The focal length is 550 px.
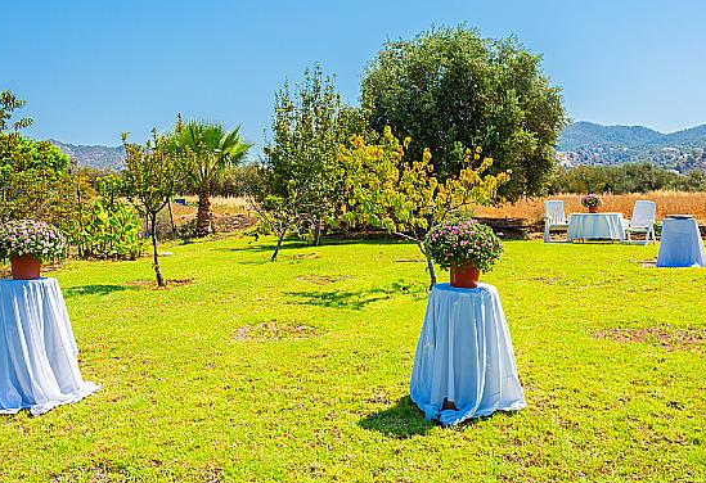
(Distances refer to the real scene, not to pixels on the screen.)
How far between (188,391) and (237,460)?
136cm

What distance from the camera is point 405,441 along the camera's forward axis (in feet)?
12.4

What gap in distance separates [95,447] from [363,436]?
5.91 feet

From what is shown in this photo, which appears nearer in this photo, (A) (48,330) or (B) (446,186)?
(A) (48,330)

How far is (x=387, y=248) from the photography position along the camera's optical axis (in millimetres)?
15343

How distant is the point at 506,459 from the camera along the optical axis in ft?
11.7

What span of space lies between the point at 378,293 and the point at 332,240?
364 inches

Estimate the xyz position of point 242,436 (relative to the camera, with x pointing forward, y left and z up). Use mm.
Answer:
(3855, 768, -1347)

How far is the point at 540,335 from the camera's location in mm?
6315

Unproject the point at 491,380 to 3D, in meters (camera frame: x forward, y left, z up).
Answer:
(4.21, -1.03, -1.03)

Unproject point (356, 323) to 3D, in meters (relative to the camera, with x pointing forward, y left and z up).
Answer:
(6.96, -0.04, -1.02)

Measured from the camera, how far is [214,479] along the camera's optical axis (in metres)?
3.32

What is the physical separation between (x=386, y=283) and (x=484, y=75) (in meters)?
10.4

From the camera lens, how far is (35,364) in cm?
434

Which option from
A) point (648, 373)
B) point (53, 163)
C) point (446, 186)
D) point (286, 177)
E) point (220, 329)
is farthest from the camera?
point (286, 177)

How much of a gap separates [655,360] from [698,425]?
58.8 inches

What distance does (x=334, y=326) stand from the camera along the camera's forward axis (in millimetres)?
6785

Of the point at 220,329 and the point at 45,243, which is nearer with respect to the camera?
the point at 45,243

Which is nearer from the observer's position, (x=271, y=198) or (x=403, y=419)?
(x=403, y=419)

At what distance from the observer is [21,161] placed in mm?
11256

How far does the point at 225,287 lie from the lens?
937 centimetres

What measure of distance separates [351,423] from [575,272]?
7613 millimetres

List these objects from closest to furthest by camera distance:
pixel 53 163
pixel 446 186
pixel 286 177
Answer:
1. pixel 446 186
2. pixel 53 163
3. pixel 286 177
